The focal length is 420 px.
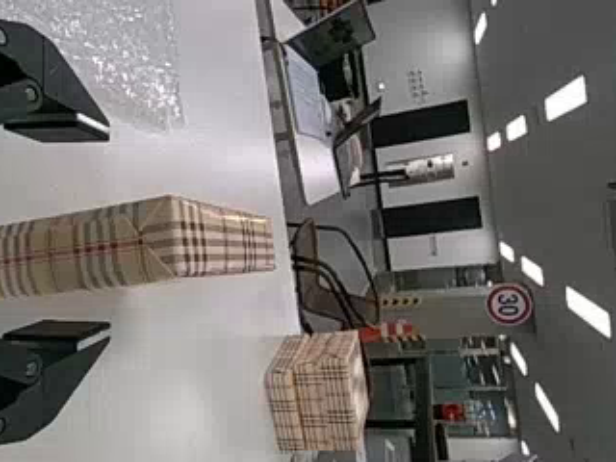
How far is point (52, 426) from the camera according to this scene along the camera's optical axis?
0.664ft

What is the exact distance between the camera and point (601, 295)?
415.7 centimetres

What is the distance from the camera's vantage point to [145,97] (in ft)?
0.913

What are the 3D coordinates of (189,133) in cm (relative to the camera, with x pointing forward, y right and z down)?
(37.4, -10.8, -8.8)

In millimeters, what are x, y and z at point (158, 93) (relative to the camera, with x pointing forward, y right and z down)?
(292, -107, -98)

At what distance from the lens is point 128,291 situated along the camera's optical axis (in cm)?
26.9

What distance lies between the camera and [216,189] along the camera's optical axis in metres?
0.412

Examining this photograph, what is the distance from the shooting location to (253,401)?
0.434 meters

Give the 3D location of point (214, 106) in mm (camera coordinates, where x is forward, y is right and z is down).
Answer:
(432, -98, -130)

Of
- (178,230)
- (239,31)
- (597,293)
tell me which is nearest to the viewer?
(178,230)

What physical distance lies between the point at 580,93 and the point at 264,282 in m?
4.711

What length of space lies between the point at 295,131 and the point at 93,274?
102.7 centimetres

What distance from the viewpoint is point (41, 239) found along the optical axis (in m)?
0.155

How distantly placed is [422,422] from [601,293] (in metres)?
3.638

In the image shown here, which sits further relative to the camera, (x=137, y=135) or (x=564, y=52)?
(x=564, y=52)

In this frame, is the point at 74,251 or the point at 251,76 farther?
the point at 251,76

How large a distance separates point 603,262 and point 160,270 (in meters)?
4.831

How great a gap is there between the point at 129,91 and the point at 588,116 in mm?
4721

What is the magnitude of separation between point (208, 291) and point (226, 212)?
0.671 ft

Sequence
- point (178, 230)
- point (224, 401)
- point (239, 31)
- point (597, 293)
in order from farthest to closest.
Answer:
1. point (597, 293)
2. point (239, 31)
3. point (224, 401)
4. point (178, 230)

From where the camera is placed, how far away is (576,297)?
187.95 inches

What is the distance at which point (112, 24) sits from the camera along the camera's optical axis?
25.3cm

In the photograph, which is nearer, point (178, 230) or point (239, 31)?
point (178, 230)
